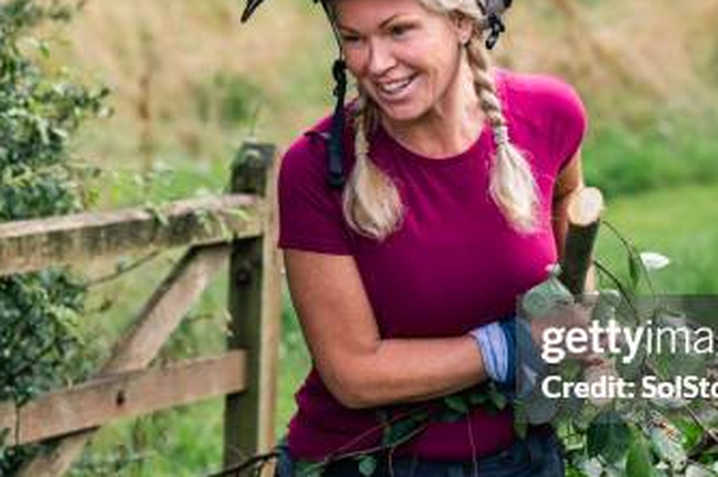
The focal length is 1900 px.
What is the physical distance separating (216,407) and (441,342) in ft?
15.1

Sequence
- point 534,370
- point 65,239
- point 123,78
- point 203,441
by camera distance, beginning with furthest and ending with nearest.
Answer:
1. point 123,78
2. point 203,441
3. point 65,239
4. point 534,370

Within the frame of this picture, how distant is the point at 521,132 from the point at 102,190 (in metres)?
2.33

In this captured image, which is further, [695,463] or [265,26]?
[265,26]

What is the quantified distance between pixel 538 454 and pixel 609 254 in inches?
234

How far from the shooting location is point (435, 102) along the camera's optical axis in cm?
333

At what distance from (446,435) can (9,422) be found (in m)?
1.65

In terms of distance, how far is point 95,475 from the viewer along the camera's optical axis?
564cm

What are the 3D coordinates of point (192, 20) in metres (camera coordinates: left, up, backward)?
(1.20, 1.57, -13.69)

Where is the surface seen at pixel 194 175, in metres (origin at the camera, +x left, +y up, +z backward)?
(0.88, 0.34, -10.13)

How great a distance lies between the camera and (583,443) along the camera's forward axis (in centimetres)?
384

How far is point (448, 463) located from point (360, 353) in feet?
0.89

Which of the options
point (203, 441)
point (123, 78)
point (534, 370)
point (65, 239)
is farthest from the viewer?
point (123, 78)

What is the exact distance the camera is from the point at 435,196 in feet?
11.0

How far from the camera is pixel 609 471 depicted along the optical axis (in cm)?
417

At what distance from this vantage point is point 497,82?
3.47m

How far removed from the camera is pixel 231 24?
13979 millimetres

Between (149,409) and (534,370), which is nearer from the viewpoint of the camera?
(534,370)

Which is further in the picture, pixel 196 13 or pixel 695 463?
pixel 196 13

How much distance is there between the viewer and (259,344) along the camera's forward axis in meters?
5.50

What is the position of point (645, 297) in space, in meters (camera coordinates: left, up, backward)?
(-0.55, -0.11, -3.61)

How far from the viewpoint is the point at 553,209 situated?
367cm

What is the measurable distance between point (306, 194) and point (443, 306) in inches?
12.3
